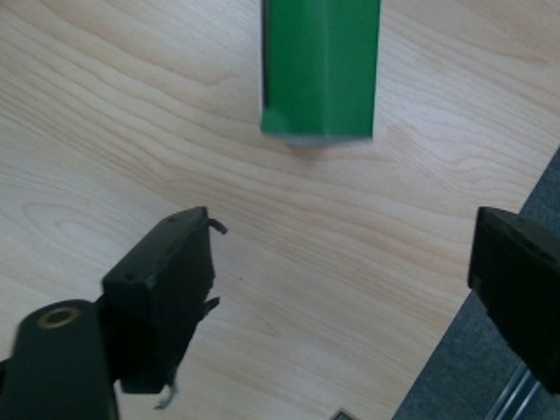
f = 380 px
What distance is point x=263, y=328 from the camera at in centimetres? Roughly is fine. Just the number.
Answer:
25
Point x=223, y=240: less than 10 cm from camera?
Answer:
Nope.
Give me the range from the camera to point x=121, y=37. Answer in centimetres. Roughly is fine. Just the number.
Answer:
22
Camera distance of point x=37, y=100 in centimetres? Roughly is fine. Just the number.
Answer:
23
